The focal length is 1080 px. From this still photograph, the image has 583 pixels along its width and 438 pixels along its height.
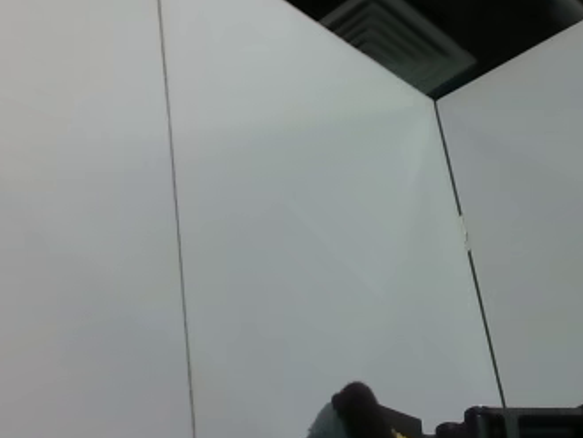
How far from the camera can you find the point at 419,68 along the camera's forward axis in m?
2.581

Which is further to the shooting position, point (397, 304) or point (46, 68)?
point (397, 304)

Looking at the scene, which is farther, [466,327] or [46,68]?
[466,327]

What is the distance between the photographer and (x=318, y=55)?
973 millimetres

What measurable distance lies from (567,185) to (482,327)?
15.2cm

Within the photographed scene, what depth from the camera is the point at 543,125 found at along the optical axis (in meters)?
1.014

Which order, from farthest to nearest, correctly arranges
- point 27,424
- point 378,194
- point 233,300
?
1. point 378,194
2. point 233,300
3. point 27,424

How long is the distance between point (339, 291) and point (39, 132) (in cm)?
26.7

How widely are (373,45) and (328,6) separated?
18.2 cm

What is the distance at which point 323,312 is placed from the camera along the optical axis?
80.1 centimetres

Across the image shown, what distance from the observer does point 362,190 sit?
0.921 meters

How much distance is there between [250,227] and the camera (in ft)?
2.567

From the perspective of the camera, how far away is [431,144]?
1054mm

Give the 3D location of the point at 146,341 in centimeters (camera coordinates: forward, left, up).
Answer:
(65.9, 8.7, -7.4)

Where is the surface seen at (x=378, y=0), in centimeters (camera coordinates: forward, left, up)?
(235.7, -18.8, 47.0)

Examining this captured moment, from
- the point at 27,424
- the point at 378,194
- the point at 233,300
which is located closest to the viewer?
the point at 27,424

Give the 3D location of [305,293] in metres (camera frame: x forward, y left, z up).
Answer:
(0.796, -0.010, -0.055)

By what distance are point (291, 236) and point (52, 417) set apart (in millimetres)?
279

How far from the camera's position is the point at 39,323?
607 mm

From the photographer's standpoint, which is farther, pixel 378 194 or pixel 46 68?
pixel 378 194

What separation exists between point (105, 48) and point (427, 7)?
5.697 ft

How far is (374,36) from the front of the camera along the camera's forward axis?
96.69 inches

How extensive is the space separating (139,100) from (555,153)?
422 millimetres
